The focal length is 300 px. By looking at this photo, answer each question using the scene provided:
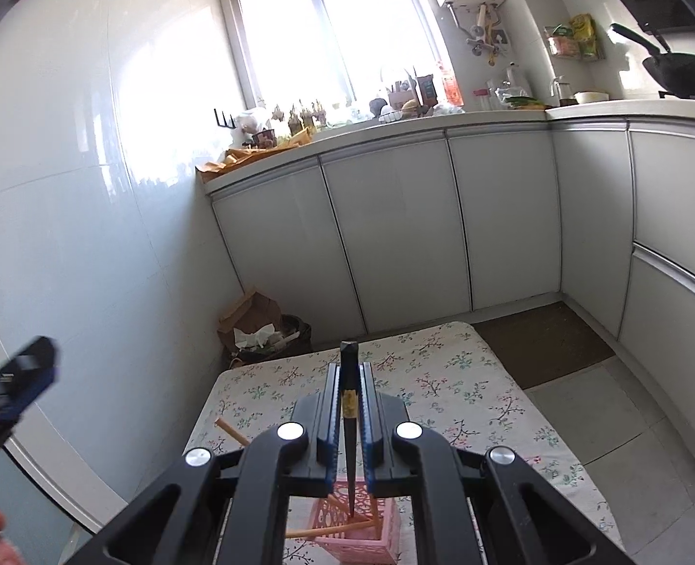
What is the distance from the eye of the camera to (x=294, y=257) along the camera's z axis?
3.236ft

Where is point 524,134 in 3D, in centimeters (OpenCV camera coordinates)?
(58.0, -50.0, 77.5)

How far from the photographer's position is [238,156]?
1082mm

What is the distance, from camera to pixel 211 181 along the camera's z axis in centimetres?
88.5

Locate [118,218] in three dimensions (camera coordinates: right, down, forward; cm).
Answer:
(-51.2, -15.1, 51.5)

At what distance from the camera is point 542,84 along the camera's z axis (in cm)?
93.4

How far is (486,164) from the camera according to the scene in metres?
0.830

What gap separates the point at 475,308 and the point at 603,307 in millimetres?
485

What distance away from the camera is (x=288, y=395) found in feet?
1.747

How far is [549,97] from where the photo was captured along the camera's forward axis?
89.8 centimetres

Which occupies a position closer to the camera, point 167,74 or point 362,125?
point 167,74

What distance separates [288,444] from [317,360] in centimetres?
56.1

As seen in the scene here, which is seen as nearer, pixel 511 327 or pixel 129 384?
pixel 129 384

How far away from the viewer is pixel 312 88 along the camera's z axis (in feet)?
4.369

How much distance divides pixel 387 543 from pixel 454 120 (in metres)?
0.989

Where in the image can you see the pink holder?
(360, 537)

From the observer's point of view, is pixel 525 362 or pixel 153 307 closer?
pixel 153 307

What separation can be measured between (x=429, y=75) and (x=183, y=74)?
1.104 metres

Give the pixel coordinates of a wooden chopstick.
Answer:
(232, 433)

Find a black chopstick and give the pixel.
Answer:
(349, 445)
